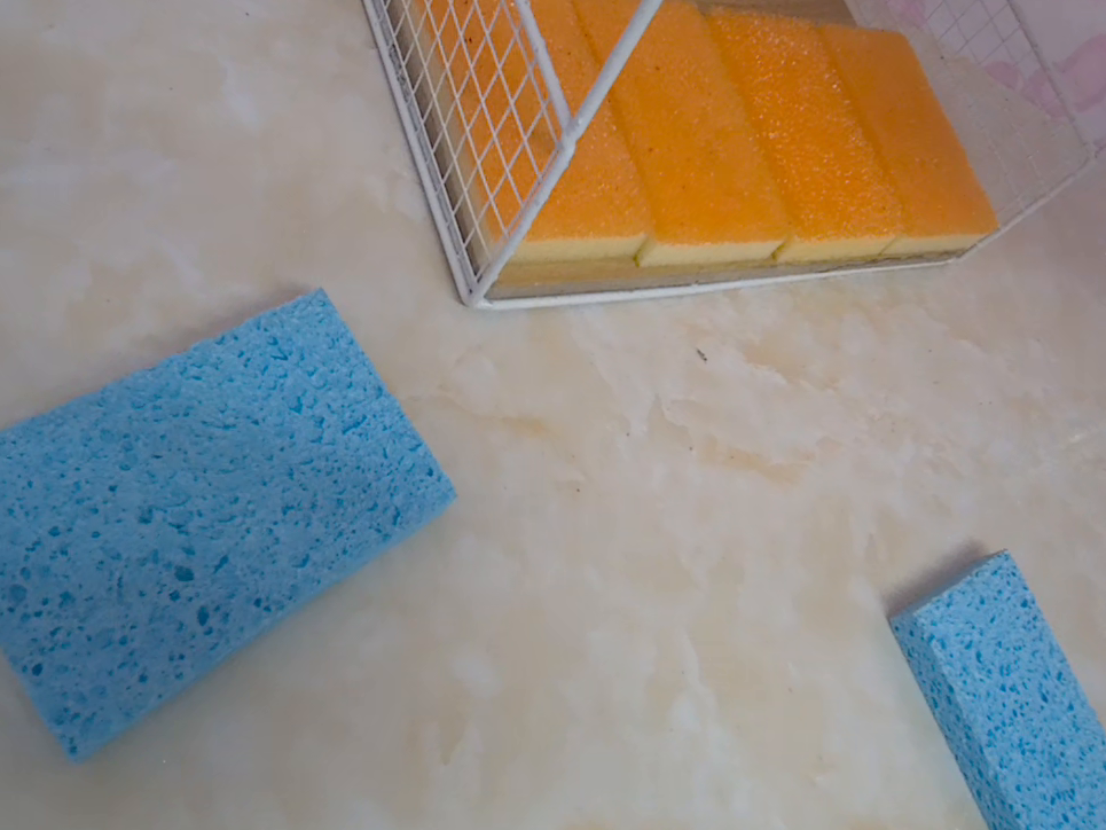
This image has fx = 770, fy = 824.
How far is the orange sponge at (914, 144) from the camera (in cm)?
40.5
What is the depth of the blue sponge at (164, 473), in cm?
19.7
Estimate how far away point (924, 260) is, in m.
0.405
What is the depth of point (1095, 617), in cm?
37.3
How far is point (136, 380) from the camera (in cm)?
21.1
